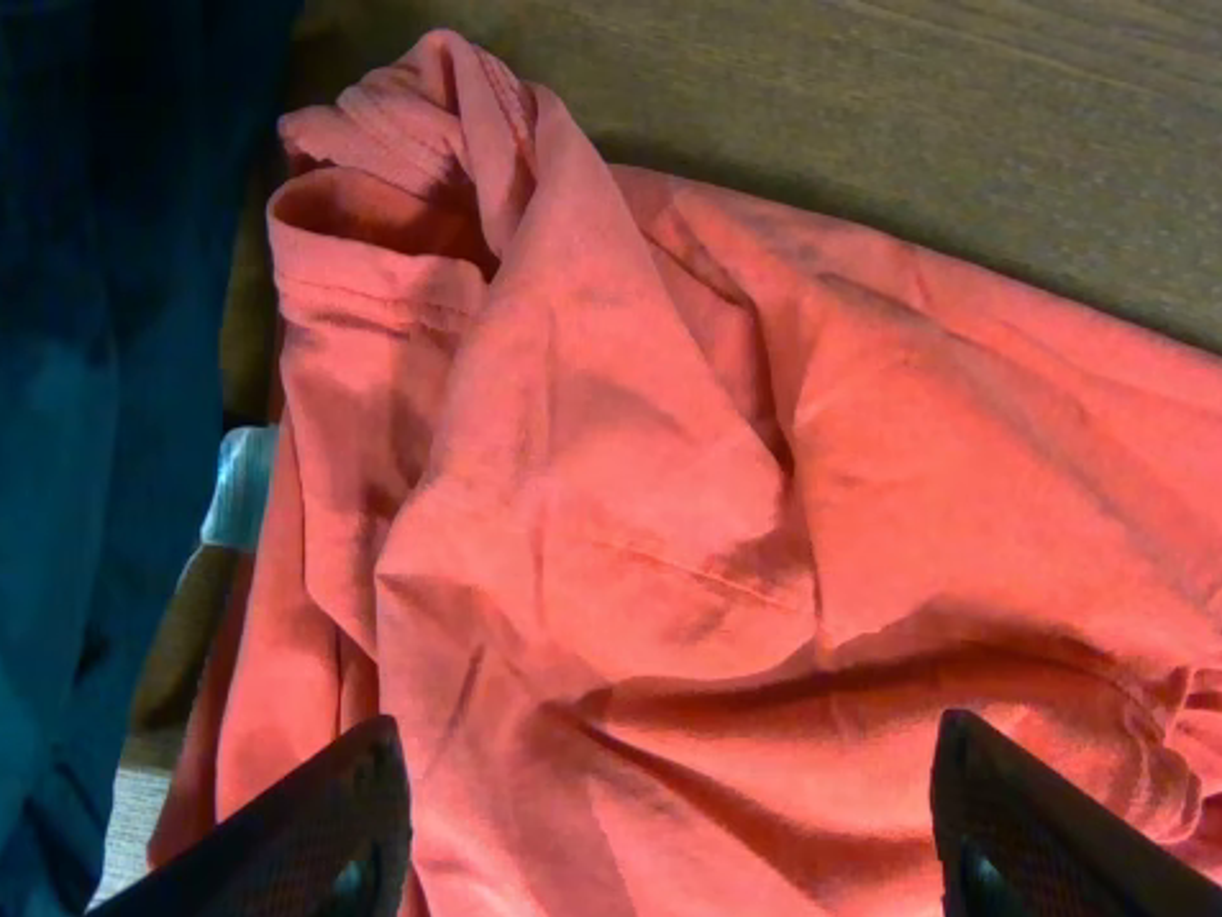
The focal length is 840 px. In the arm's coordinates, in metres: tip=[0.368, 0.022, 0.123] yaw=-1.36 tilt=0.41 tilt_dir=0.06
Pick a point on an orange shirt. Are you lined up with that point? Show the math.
Orange shirt: at (700, 516)
Where the gripper would land: (640, 573)
Error right in the picture ≈ 0.014 m
Error up in the picture ≈ 0.014 m
Picture right, in the arm's axes = (cos(yaw), sin(yaw)) = (cos(-1.36), sin(-1.36)) = (0.209, -0.978)
Picture up, in the arm's axes = (-sin(yaw), cos(yaw)) = (0.978, 0.209)
Move = error right * picture right + error up * picture up = 0.014 * (0.209, -0.978) + 0.014 * (0.978, 0.209) = (0.017, -0.011) m
New position = tip + move = (0.368, 0.022) + (0.017, -0.011) = (0.385, 0.011) m
Length of the move = sqrt(0.017^2 + (-0.011)^2) = 0.02025 m
Lined up (within 0.02 m)? 0.02025 >= 0.02, so no
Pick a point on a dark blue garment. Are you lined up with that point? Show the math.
Dark blue garment: at (8, 385)
Where the gripper would land: (640, 573)
Error right in the picture ≈ -0.120 m
Error up in the picture ≈ 0.044 m
Picture right, in the arm's axes = (cos(yaw), sin(yaw)) = (cos(-1.36), sin(-1.36)) = (0.209, -0.978)
Picture up, in the arm's axes = (-sin(yaw), cos(yaw)) = (0.978, 0.209)
Move = error right * picture right + error up * picture up = -0.120 * (0.209, -0.978) + 0.044 * (0.978, 0.209) = (0.018, 0.127) m
New position = tip + move = (0.368, 0.022) + (0.018, 0.127) = (0.386, 0.149) m
Length of the move = sqrt(0.018^2 + 0.127^2) = 0.128 m
Lined up (within 0.02 m)? 0.128 >= 0.02, so no
